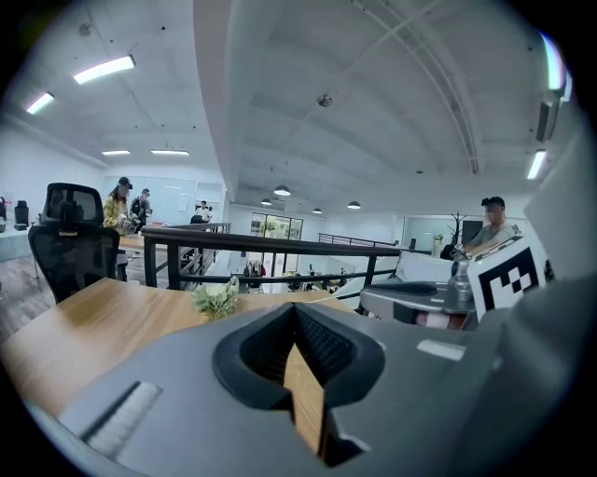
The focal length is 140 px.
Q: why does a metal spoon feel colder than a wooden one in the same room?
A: metal conducts heat away from your hand faster than wood does.
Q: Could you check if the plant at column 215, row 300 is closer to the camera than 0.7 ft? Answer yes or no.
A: no
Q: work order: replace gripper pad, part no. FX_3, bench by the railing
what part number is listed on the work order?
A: FX_3
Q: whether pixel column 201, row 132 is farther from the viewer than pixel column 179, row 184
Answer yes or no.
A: no
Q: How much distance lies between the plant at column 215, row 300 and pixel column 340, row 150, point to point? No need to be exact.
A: About 16 ft apart.
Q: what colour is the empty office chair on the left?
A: black
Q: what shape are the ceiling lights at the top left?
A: they're long, thin rectangular strips.
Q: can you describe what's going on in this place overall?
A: it's a bright, open office-like space with a high white ceiling, seen through a fisheye lens. a few people are standing around in the background near desks and railings, and a gripper fills the foreground.
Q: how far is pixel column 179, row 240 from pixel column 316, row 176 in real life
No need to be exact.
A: It's about 20 ft.
